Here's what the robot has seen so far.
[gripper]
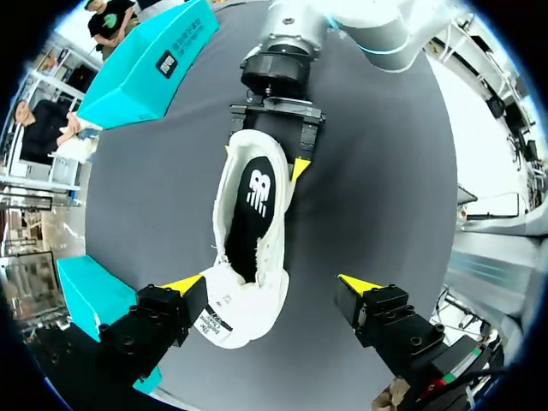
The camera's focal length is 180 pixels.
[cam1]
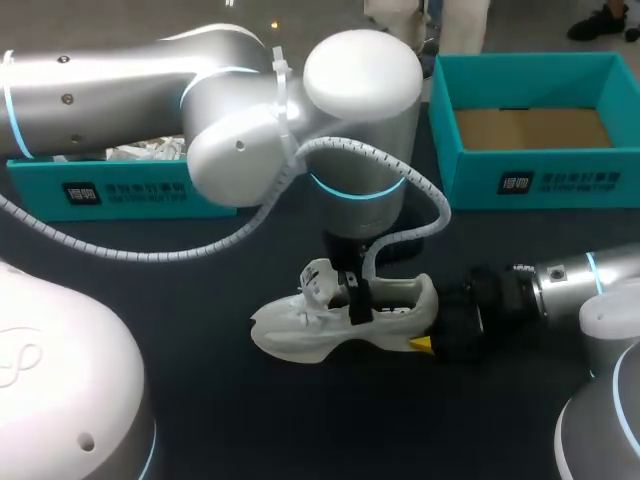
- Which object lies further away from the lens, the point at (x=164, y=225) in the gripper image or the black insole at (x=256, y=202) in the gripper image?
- The point at (x=164, y=225) in the gripper image lies farther out.
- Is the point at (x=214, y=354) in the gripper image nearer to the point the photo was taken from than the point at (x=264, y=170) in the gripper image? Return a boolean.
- false
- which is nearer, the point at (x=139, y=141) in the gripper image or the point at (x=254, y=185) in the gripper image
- The point at (x=254, y=185) in the gripper image is closer.
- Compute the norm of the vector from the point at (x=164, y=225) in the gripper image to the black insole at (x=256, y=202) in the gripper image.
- I get 19.2 centimeters.
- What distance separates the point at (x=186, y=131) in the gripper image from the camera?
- Estimated at 29.7 centimeters.
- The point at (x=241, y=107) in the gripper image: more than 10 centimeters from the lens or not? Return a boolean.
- true
